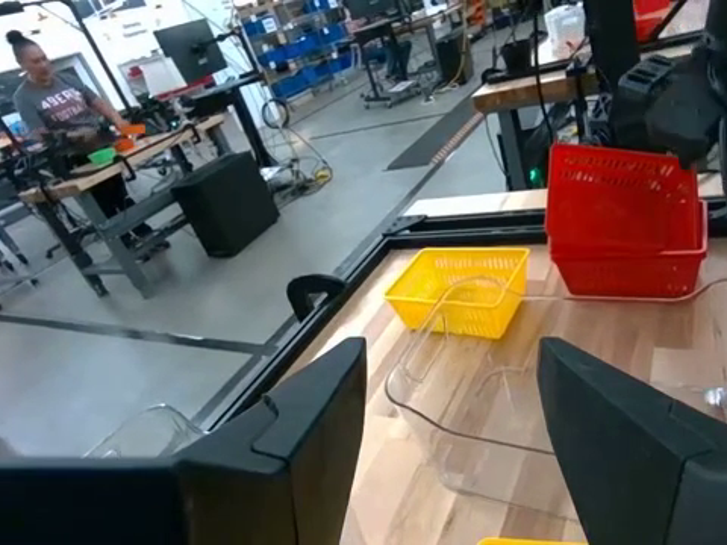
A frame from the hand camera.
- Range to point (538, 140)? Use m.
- That's 1.859 meters.
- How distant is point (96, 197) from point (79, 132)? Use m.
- It's about 0.442 meters.
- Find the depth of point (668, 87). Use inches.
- The camera is 15.3 inches from point (668, 87).
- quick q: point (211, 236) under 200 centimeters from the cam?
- No
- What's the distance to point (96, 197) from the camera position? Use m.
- That's 3.609 meters.
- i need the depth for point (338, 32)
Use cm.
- Looks like 567.4 centimeters.
